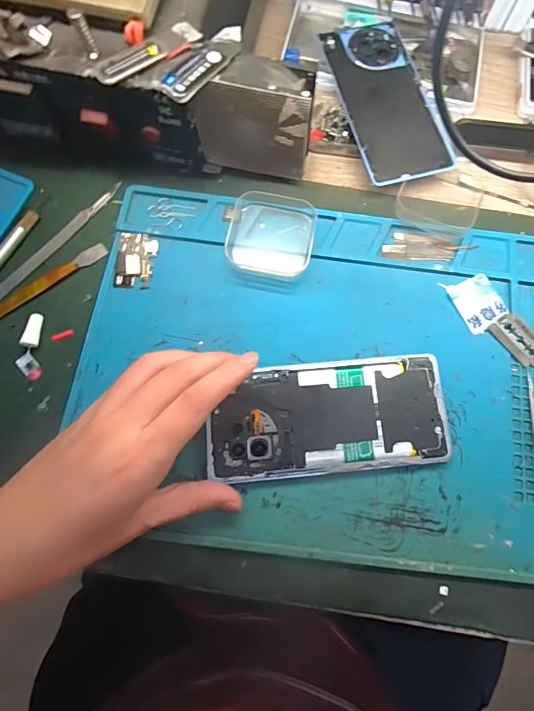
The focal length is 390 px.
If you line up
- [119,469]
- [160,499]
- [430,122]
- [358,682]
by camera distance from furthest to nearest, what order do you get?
[358,682], [430,122], [160,499], [119,469]

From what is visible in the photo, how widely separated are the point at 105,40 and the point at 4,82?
0.244 ft

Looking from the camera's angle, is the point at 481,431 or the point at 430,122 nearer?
the point at 481,431

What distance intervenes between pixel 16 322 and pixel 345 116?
29.8 cm

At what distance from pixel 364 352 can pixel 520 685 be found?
118.8 centimetres

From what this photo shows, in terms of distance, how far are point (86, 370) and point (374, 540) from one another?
0.227 m

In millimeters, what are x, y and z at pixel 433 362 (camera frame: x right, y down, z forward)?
(121, 4, 273)

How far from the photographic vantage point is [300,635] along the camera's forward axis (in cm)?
41.4

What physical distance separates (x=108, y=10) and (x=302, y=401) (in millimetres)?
271

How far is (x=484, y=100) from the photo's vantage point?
1.039 feet

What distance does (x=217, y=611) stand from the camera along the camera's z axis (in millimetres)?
428

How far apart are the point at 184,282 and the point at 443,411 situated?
0.691 feet

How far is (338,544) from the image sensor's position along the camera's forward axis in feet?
0.862

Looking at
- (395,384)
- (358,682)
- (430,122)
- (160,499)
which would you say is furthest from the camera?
(358,682)

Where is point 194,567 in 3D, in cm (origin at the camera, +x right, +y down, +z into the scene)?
(-4.4, 13.3, 27.1)

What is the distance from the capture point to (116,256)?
0.309 m

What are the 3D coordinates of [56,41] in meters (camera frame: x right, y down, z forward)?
(-0.130, -0.198, 0.246)

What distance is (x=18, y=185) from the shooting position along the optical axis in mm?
324

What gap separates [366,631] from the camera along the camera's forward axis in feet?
1.341

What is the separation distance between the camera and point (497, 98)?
31.7 cm

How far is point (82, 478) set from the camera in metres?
0.218

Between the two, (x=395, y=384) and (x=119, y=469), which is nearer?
(x=119, y=469)

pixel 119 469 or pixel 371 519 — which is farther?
pixel 371 519
